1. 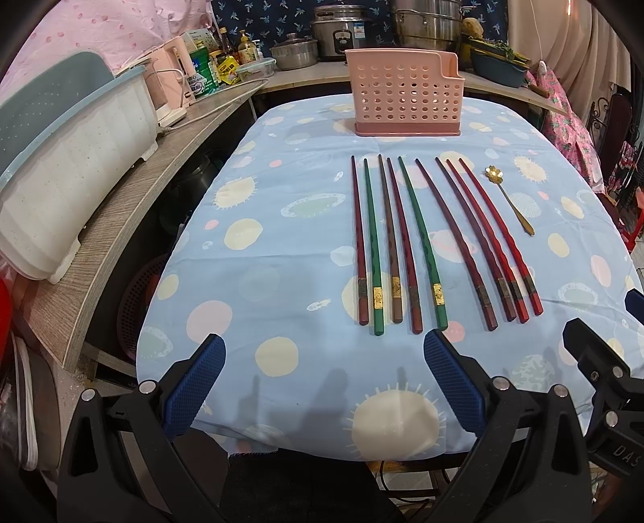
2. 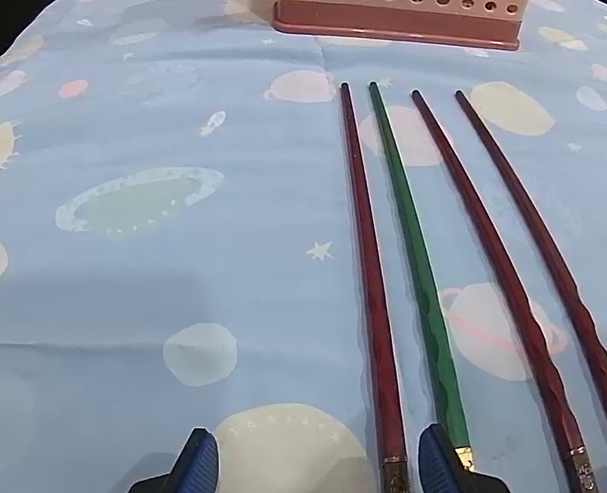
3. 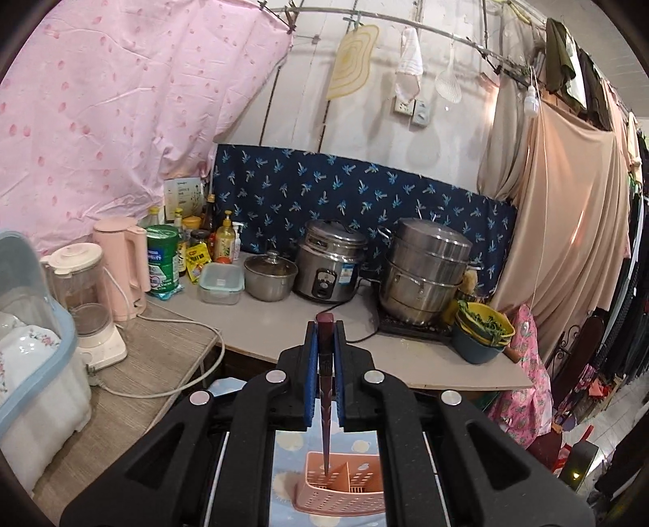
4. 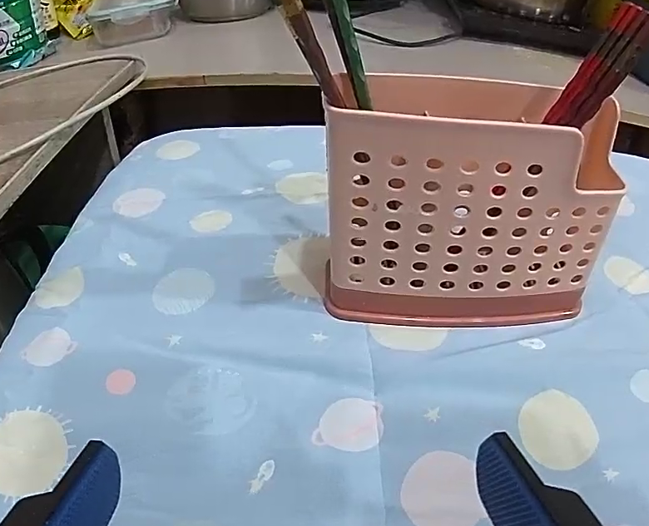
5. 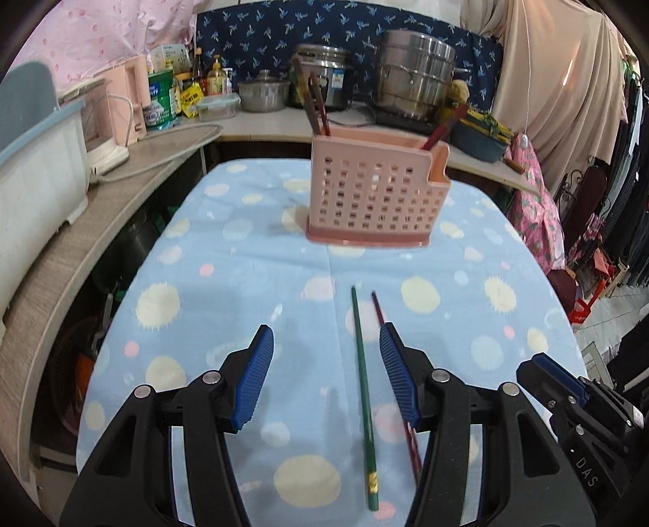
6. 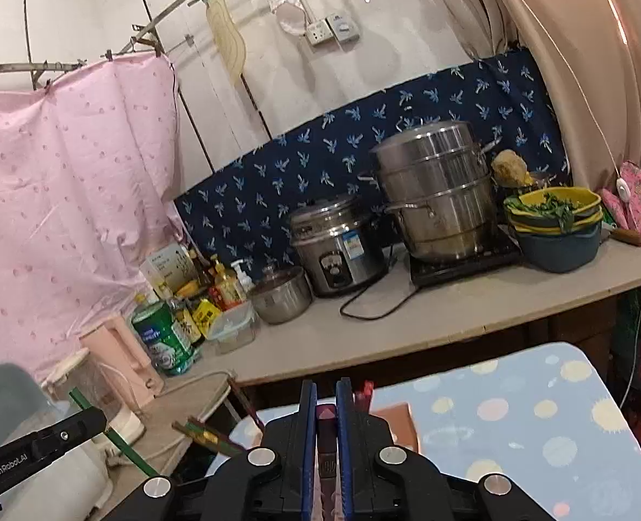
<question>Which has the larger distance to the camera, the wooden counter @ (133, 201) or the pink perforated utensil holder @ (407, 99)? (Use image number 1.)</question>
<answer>the pink perforated utensil holder</answer>
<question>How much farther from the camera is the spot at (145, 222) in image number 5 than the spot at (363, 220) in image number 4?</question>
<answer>0.169 meters</answer>
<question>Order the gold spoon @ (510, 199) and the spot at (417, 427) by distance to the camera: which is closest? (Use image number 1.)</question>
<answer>the spot at (417, 427)</answer>
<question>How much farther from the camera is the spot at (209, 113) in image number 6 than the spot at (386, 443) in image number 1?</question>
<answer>1.122 meters</answer>
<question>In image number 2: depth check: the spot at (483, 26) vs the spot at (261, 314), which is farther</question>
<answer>the spot at (483, 26)</answer>
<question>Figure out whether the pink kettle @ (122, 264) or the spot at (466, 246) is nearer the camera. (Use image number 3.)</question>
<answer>the pink kettle @ (122, 264)</answer>
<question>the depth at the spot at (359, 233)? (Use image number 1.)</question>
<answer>0.242 meters</answer>
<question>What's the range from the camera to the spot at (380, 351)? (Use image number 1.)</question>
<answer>0.173 meters</answer>
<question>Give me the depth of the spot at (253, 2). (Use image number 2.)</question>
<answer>0.346 meters</answer>
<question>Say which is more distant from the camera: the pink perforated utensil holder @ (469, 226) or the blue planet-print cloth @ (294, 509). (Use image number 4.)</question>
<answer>the pink perforated utensil holder</answer>
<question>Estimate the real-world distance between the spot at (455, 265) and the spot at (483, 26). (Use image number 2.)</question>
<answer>0.225 meters</answer>
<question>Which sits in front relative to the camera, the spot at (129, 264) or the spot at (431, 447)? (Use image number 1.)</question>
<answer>the spot at (431, 447)</answer>
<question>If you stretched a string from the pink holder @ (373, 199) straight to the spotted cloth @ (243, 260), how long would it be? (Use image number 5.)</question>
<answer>0.180 meters</answer>
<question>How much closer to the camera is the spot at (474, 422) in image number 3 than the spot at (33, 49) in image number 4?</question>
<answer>0.620 meters</answer>
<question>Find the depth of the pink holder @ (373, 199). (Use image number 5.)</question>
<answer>0.296 meters</answer>
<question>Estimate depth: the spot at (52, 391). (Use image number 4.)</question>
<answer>0.285 meters</answer>
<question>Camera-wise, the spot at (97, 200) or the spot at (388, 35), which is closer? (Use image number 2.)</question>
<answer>the spot at (97, 200)</answer>
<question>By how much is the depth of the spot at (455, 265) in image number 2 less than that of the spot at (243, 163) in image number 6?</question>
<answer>1.005 meters</answer>
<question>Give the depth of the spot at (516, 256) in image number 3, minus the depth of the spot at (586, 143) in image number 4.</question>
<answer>0.583 meters</answer>
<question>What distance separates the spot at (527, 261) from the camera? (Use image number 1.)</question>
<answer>0.188 meters</answer>
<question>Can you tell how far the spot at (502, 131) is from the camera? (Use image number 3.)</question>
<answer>0.855 meters</answer>
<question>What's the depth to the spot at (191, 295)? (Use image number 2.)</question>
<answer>0.166 meters</answer>
